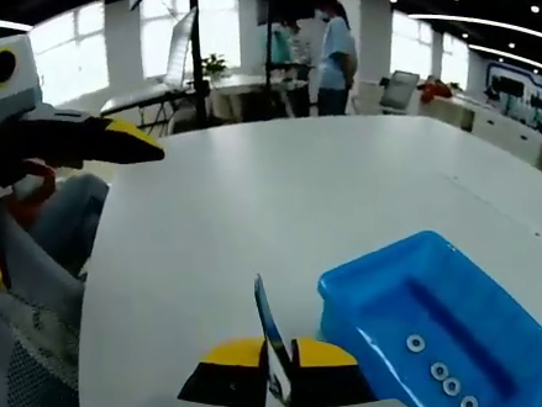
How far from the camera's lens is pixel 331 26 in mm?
1614

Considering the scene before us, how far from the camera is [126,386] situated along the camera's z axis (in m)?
0.127

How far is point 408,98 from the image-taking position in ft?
5.770

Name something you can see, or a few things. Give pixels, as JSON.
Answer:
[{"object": "tweezers", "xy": [264, 322]}]

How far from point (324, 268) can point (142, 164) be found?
0.405 m

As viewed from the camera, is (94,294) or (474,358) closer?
(474,358)

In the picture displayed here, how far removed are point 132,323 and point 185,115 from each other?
2056 mm

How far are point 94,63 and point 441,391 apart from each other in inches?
191.12

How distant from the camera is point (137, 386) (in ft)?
0.424

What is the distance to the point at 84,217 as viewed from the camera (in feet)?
2.017

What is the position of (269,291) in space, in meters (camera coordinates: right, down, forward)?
(-0.001, 0.074, 0.210)

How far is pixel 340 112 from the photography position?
2046 millimetres

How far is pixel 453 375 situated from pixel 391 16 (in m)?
4.730

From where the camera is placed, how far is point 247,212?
0.315m

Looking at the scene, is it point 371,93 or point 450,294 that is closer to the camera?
point 450,294

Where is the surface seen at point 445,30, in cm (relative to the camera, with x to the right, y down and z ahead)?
(393.5, -403.8, 398.2)

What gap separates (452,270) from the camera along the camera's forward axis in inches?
6.56

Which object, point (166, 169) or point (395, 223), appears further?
point (166, 169)
